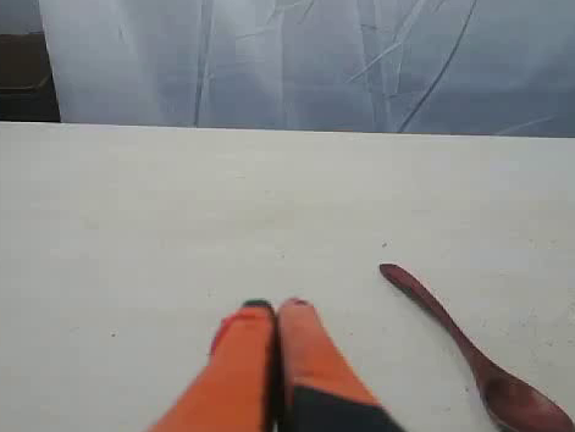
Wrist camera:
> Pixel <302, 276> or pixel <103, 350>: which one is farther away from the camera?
pixel <302, 276>
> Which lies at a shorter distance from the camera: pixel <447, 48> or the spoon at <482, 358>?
the spoon at <482, 358>
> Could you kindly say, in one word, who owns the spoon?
Unknown
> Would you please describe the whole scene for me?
A pale, flat surface fills most of the view, with a spoon lying on its right side. Orange and dark gripper fingers reach in from the bottom, and a wrinkled, greyish sheet hangs behind the surface.
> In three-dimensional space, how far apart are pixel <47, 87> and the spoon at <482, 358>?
28in
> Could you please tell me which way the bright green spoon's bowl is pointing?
It's dark reddish-brown, not green; bowl toward the lower right.
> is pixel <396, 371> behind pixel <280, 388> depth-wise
yes
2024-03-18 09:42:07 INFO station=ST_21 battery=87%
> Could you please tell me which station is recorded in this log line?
The recorded station is ST_21.
